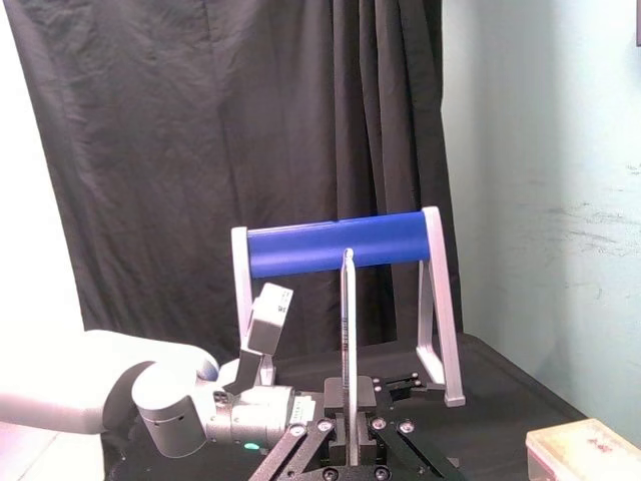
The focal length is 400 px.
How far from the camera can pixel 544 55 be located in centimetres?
83.2

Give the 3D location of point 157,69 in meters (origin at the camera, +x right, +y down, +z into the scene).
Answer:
(-0.525, -0.558, 1.231)

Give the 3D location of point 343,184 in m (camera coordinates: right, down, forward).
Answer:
(0.050, -0.167, 1.065)

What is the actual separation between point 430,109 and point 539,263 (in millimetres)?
454

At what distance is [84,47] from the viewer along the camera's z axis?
127.5 centimetres

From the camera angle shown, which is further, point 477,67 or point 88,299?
point 88,299

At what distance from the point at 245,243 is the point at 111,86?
1064mm

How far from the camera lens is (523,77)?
2.976 ft

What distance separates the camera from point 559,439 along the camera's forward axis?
394mm

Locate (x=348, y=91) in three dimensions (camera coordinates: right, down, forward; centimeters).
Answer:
(6.1, -40.2, 102.0)

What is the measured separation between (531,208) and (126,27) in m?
1.305

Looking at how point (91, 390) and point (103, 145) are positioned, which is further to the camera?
point (103, 145)

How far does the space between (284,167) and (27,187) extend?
2.957 feet

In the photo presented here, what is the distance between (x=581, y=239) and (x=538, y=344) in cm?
32.5

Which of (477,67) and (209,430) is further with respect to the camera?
(477,67)

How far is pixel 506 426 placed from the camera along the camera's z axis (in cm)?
50.1

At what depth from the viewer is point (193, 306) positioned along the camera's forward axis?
4.432 feet

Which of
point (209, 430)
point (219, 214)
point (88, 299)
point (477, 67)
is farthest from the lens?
point (88, 299)

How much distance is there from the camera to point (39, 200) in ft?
4.446

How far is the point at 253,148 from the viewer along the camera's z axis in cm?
121.3

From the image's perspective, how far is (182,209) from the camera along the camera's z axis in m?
1.298

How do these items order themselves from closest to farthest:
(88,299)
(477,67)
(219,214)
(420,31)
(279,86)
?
1. (420,31)
2. (477,67)
3. (279,86)
4. (219,214)
5. (88,299)

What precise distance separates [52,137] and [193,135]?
541 millimetres
